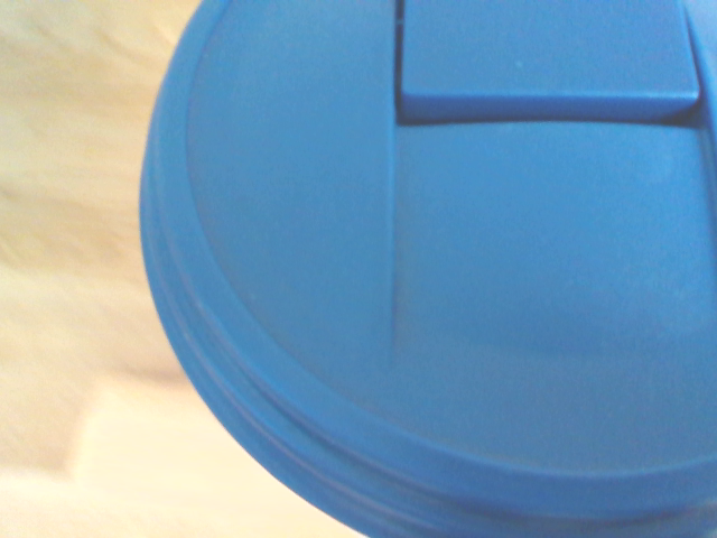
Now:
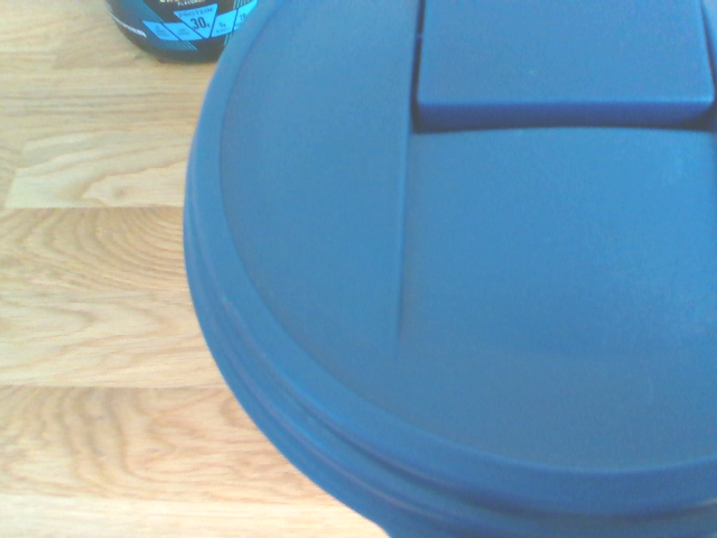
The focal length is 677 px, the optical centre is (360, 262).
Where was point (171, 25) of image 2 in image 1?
out of view
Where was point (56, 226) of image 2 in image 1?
out of view
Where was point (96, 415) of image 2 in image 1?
out of view
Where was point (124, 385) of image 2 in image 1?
out of view
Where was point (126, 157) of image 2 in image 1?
out of view
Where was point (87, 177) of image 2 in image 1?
out of view
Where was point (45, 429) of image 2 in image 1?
out of view
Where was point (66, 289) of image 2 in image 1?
out of view
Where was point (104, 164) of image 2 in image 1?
out of view
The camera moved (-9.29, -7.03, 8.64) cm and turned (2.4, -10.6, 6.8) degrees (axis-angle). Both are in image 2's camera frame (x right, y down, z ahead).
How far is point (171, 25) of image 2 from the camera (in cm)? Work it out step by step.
Same point in image 1: out of view, so can't triangulate
Depth: about 38.3 cm
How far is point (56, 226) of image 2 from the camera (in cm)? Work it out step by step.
Same point in image 1: out of view, so can't triangulate
Depth: about 36.4 cm
